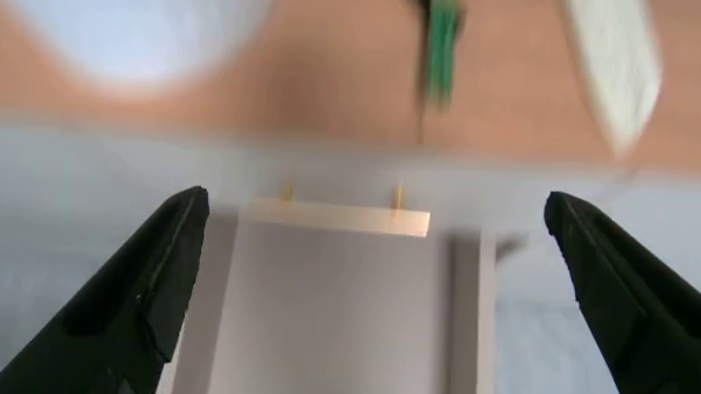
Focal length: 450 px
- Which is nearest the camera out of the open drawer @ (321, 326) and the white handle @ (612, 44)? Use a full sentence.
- Comparing the open drawer @ (321, 326) with the white handle @ (612, 44), the nearer to the camera is the white handle.
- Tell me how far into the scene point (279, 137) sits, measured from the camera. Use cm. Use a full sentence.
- From the viewpoint of this photo, point (279, 137) is 26.2 cm away.
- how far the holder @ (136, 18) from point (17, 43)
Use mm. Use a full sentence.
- The distance separating the holder @ (136, 18) and point (17, 43) is roughly 127 mm.
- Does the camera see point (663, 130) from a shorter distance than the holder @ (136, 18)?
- no
